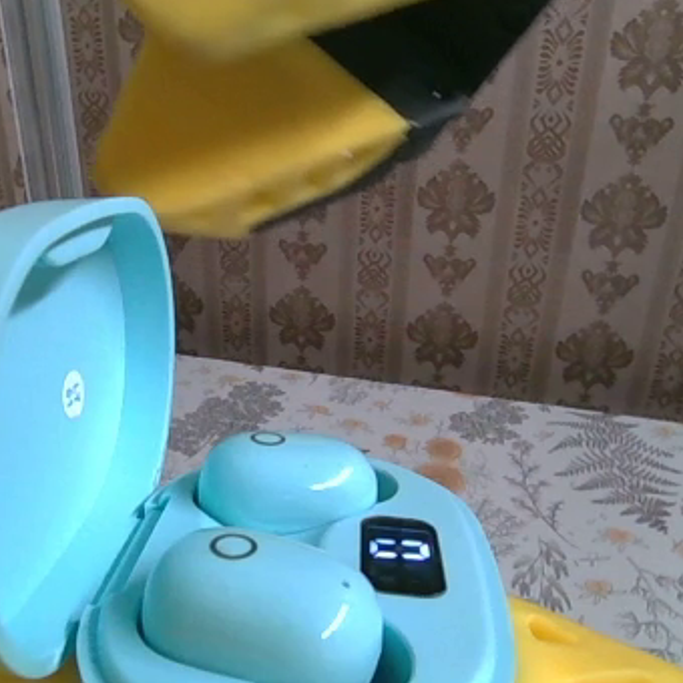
**Question:** If a cursor that belongs on the earbud located at x=254, y=607 sat on the lid located at x=21, y=408 instead, which way would it be off, right or left?
**Answer:** left

**Question:** If a vertical line is drawn on the image halfway between the lid located at x=21, y=408 and the earbud located at x=254, y=607, is the earbud located at x=254, y=607 to its left or right?
**Answer:** right

